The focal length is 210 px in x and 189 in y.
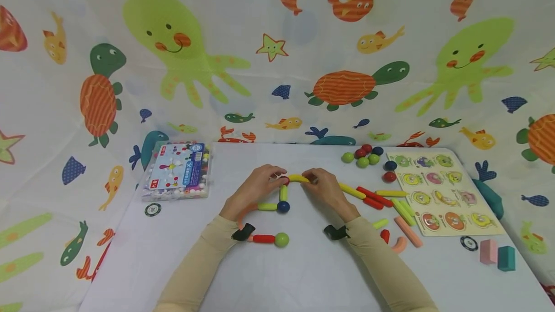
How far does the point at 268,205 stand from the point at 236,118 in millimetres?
289

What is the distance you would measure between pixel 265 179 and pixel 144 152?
0.398 m

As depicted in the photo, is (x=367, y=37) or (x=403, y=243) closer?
(x=367, y=37)

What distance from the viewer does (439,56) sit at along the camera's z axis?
17.83 inches

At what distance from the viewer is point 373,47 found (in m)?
0.431

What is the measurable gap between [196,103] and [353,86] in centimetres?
40.6

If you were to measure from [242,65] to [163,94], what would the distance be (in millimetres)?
235

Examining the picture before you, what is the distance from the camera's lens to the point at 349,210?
491 mm

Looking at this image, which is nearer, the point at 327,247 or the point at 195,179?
the point at 327,247

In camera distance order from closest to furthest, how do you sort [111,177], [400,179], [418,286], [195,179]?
[418,286] < [111,177] < [195,179] < [400,179]

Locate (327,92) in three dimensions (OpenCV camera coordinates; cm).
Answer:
(12.5, -17.6, 53.5)

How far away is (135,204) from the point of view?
57.2 centimetres

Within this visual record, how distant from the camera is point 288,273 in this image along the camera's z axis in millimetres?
481

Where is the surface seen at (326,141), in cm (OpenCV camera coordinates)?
(16.6, -5.6, 72.3)

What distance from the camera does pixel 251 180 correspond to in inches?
19.33

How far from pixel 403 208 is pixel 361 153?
8.42 inches

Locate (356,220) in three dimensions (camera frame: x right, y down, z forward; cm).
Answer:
(17.5, 15.9, 46.9)

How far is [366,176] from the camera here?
0.649 metres

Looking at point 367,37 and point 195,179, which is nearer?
point 367,37

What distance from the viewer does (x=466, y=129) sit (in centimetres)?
65.7

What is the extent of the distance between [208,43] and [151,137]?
15.54 inches

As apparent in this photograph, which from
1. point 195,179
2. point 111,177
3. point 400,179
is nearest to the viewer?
point 111,177

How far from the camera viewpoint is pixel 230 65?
465mm
